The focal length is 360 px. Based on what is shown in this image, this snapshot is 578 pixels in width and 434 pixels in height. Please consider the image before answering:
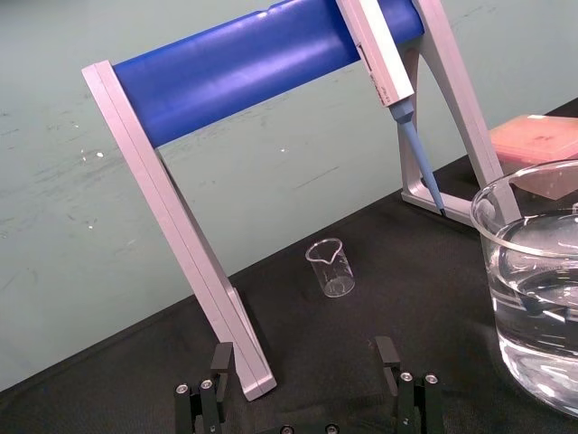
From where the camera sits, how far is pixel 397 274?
35.3 cm

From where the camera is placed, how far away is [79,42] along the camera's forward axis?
541 millimetres

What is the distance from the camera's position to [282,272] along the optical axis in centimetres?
43.6

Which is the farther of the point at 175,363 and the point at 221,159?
the point at 221,159

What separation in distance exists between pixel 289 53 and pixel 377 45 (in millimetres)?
66

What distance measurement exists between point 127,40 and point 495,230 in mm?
594

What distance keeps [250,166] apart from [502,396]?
56.8cm

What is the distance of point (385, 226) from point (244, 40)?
0.857 ft

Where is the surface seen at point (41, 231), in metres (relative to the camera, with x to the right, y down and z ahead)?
(-0.451, 0.027, 0.641)

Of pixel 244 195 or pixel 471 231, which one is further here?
pixel 244 195

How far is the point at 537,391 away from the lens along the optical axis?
0.217 meters

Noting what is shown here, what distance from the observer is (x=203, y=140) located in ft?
2.153

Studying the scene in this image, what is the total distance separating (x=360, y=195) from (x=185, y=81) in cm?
60.3

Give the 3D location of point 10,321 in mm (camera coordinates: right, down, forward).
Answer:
(-549, 203, 692)

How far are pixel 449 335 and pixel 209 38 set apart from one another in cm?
28.5

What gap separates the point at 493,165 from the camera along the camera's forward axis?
0.329 metres

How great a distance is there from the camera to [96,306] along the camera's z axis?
2.396ft

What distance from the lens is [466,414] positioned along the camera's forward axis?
0.231m

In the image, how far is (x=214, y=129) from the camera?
2.144 ft

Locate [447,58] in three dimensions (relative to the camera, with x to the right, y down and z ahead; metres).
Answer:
(0.126, -0.129, 0.289)

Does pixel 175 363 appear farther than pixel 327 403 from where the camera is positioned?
Yes

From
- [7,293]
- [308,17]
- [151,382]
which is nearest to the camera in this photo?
[308,17]

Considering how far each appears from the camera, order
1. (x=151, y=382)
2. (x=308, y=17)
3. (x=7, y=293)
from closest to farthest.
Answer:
1. (x=308, y=17)
2. (x=151, y=382)
3. (x=7, y=293)
